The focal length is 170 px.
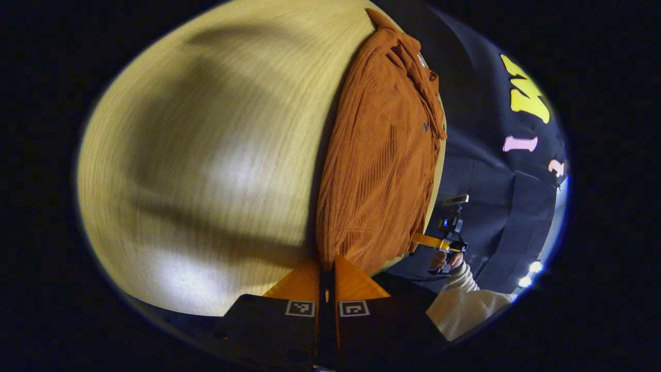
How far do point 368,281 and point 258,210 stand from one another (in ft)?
0.285

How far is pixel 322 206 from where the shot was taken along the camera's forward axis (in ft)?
0.375

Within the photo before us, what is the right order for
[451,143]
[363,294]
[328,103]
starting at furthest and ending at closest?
[451,143], [328,103], [363,294]

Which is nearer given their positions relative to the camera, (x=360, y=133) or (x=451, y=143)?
(x=360, y=133)

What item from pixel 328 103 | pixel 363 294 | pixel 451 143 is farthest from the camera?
pixel 451 143

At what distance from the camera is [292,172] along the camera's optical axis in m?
0.103

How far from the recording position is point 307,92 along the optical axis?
0.092 meters

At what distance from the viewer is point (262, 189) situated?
92mm

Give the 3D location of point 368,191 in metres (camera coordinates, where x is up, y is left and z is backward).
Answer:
(-0.004, -0.037, -0.150)

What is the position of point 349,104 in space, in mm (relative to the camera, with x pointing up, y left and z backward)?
(69, -15, -105)

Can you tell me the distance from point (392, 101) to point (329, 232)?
0.163m

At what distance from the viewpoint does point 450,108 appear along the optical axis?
0.496m

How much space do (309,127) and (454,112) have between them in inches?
30.59

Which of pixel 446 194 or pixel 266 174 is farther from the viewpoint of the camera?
pixel 446 194

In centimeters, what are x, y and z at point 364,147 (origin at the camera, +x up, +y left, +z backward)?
(3.9, -3.0, -13.3)

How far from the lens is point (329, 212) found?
0.374 ft

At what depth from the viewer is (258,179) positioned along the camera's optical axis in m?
0.089

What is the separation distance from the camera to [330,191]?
0.113 m

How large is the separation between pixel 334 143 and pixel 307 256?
0.107 m

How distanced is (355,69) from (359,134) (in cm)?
6.5

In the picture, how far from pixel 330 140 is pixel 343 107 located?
0.099ft

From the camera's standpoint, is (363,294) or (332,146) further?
(332,146)

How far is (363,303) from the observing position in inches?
2.49
